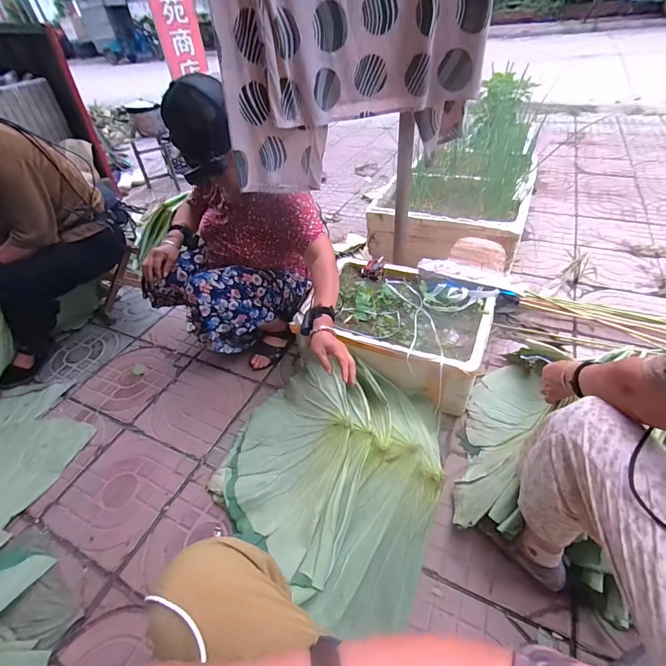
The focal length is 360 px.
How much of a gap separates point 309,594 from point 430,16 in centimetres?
109.5

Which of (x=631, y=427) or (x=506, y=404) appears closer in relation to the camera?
(x=631, y=427)

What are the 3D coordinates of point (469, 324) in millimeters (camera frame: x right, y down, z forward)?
(412, -26, 1079)

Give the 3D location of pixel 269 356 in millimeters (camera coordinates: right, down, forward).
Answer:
(-221, 83, 1237)

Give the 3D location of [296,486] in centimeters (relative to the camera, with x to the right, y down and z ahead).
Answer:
(-8.8, 36.7, 85.6)

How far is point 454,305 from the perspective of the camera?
1146 mm

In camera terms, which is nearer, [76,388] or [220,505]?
[220,505]

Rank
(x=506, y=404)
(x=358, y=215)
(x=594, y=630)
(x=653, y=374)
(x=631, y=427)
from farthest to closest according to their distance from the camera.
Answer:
(x=358, y=215) > (x=506, y=404) > (x=594, y=630) > (x=631, y=427) > (x=653, y=374)

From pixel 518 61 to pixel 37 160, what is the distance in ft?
8.166

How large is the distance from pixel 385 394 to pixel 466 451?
281 millimetres

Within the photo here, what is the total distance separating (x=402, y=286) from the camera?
123.0 cm

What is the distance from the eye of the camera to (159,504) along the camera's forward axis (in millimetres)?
956

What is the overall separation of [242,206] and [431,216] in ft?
2.529

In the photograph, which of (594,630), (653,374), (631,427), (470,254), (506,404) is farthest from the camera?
(470,254)

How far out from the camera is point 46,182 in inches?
45.17

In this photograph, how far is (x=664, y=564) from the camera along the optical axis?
0.407m

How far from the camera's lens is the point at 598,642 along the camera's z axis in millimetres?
694

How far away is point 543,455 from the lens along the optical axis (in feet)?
1.956

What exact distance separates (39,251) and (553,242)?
2.236m

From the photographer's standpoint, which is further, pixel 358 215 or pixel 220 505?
pixel 358 215

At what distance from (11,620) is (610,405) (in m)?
1.258

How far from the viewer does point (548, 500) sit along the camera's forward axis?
0.598 meters

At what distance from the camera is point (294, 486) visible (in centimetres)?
85.9
